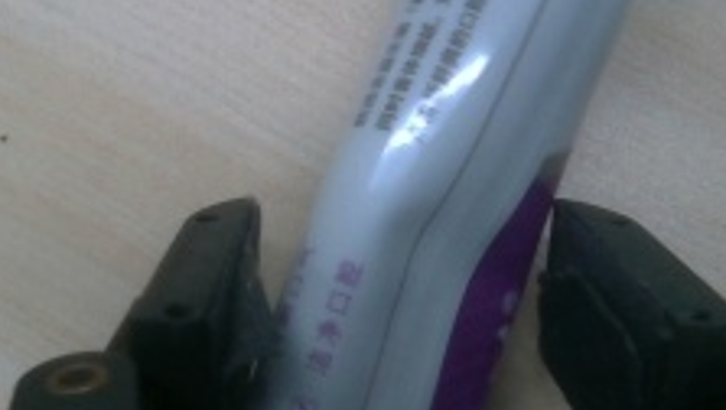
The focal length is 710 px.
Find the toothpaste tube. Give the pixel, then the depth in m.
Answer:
[463,141], 0.092 m

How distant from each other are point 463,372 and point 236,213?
0.126ft

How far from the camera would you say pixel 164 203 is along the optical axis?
0.116m

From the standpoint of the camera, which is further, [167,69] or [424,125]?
[167,69]

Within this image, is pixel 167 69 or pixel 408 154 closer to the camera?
pixel 408 154

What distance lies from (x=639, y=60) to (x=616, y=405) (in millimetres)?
62

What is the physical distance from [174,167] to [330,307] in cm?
4.7

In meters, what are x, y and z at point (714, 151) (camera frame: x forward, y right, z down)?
(0.114, 0.056, -0.009)

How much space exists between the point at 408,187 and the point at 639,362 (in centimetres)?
3.5

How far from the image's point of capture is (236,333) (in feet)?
0.260

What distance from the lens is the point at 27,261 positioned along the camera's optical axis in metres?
0.115

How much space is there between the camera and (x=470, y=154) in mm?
93

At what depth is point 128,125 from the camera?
0.383 ft

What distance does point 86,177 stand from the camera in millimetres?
116

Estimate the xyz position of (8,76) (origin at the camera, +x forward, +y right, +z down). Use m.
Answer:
(0.117, -0.060, -0.022)

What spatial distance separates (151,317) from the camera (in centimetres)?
6.8

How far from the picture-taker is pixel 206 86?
0.117m
